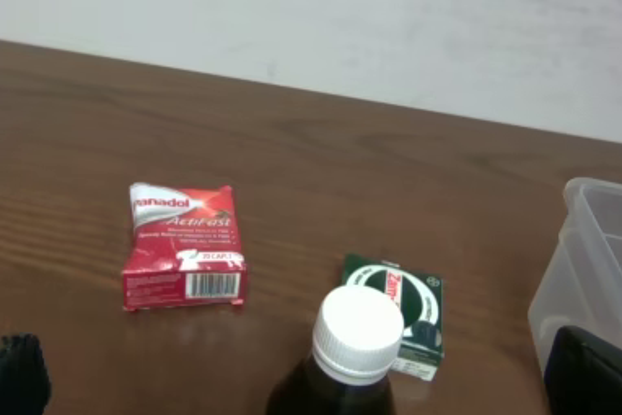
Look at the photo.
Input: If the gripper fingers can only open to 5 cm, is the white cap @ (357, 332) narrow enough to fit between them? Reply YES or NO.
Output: YES
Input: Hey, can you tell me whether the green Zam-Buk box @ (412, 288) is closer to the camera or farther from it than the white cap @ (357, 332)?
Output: farther
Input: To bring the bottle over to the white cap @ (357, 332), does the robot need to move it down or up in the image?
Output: up
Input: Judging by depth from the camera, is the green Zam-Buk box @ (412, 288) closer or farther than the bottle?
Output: farther
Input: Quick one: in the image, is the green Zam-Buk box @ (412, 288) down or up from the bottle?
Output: up
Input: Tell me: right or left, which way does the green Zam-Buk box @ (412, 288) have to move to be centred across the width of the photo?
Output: left
